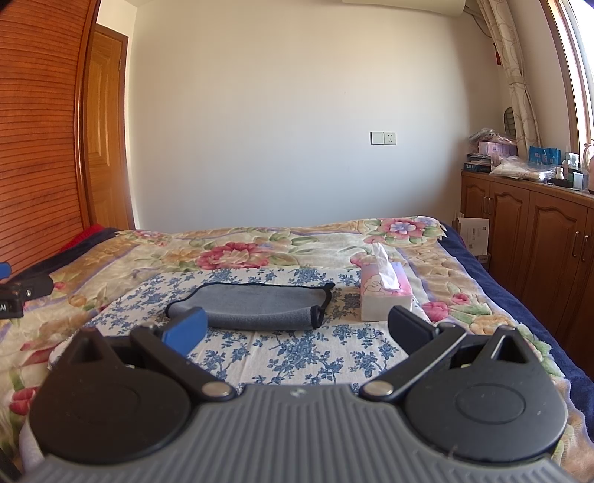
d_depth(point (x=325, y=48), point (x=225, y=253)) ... 0.5 m
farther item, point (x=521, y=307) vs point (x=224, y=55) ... point (x=224, y=55)
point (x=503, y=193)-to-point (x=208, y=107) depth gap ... 0.5 m
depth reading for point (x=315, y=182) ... 1.8 m
